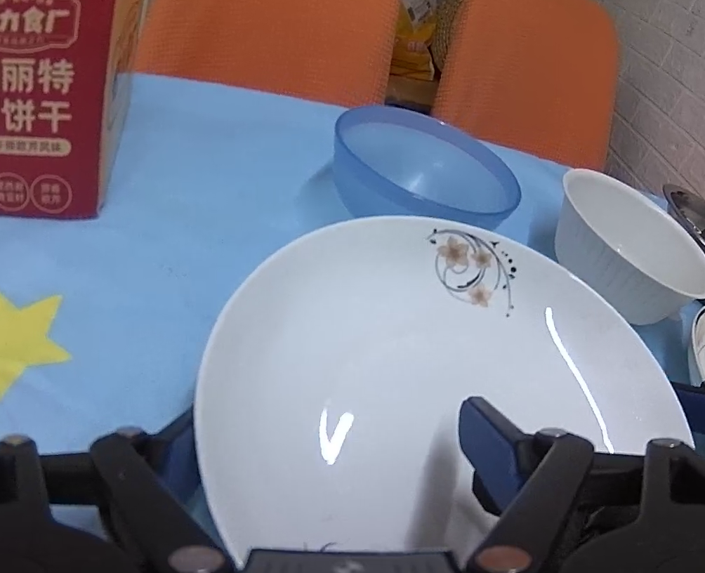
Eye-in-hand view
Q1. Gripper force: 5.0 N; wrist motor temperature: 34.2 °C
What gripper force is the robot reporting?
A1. The reported gripper force is 5.0 N.

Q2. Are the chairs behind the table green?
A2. No, the chairs are orange.

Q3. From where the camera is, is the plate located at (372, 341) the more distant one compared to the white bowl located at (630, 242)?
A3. Nope.

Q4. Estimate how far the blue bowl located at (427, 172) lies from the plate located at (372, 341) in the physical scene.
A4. My estimate is 14.4 cm.

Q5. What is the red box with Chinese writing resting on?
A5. The red box is resting on the table with the light blue covering.

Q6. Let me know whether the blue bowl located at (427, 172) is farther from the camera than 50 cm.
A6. Nope.

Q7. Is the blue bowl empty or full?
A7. It looks empty.

